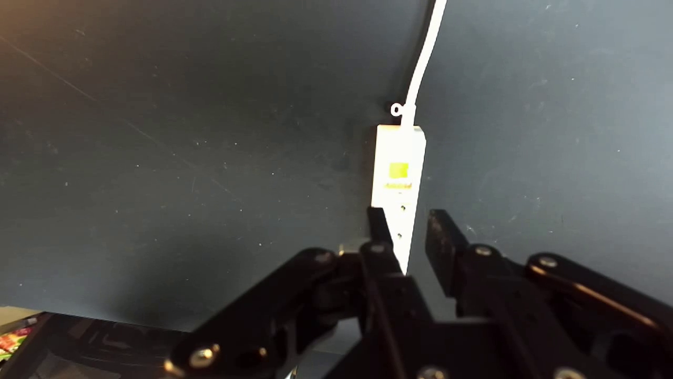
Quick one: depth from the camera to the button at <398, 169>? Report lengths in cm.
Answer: 42.9 centimetres.
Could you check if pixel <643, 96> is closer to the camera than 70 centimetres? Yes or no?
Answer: Yes.
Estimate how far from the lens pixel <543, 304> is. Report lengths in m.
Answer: 0.095 metres.
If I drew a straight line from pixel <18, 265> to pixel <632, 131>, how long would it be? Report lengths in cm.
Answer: 82.7 centimetres.
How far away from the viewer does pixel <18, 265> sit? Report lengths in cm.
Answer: 56.5 centimetres.
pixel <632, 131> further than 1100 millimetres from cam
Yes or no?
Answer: No.
